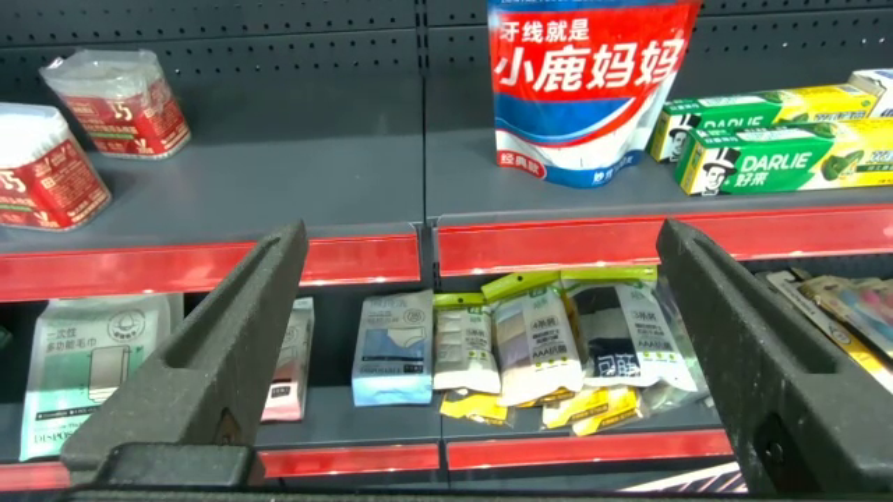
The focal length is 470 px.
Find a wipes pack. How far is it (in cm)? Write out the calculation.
Location: (392, 357)
Opposite edges: (391, 404), (393, 296)
Apparent span = √((393 - 391)² + (404 - 296)²) = 108 px
Real span ≈ 17.7 cm
Depth = focal length · real span / apparent span = 470 · 17.7 / 108 = 77.0 cm
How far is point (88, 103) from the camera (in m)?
0.417
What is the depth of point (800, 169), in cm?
37.4
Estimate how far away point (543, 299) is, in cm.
75.3
